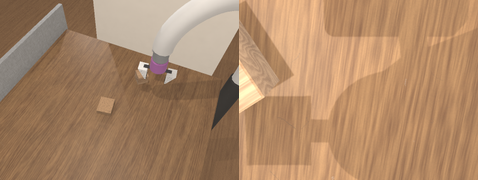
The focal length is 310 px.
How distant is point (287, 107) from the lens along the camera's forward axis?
18.2cm

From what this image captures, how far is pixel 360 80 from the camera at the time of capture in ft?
0.603

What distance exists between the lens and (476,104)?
194 mm

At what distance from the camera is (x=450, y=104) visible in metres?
0.193

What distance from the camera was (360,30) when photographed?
178mm
